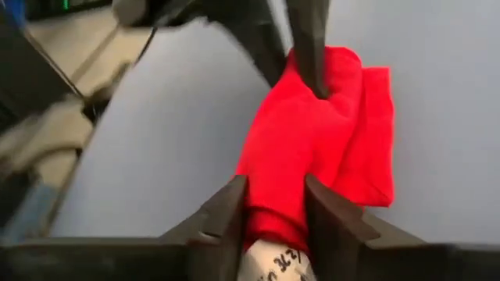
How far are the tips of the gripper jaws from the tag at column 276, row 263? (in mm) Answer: ~36 mm
